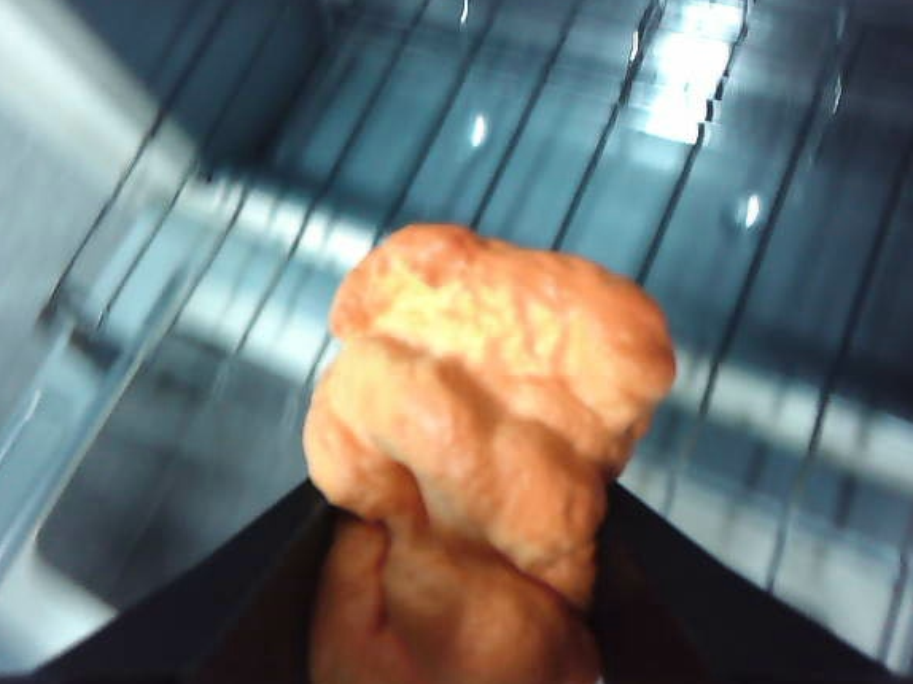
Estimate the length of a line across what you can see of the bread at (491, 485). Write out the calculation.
True size ≈ 4.2 cm
Endpoints: (304, 437), (603, 514)
Apparent size = √((603 − 304)² + (514 − 437)²) = 309 px
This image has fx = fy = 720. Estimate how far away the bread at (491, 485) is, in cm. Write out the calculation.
Distance = focal length × true size ÷ apparent size = 720 × 4.2 ÷ 309 = 9.8 cm
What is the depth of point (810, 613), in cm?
20.4
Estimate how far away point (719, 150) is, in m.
0.251
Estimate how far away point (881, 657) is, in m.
0.197
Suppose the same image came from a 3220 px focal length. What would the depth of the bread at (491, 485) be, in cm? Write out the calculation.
Distance = focal length × true size ÷ apparent size = 3220 × 4.2 ÷ 309 = 43.8 cm
